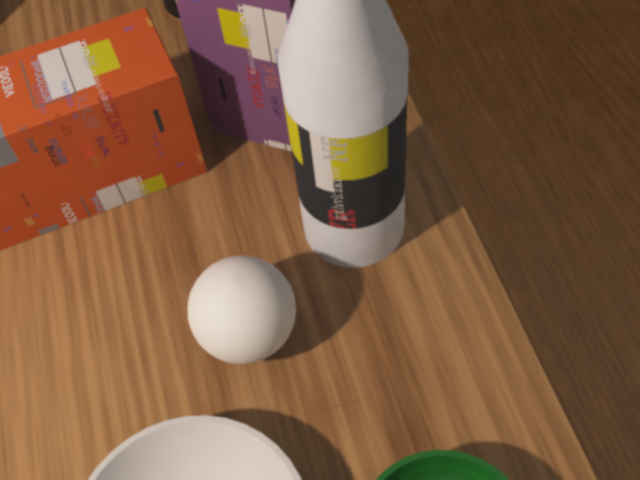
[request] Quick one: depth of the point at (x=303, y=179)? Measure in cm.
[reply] 42.5 cm
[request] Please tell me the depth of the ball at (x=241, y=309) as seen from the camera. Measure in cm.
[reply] 40.5 cm
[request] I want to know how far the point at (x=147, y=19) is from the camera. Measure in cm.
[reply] 47.4 cm
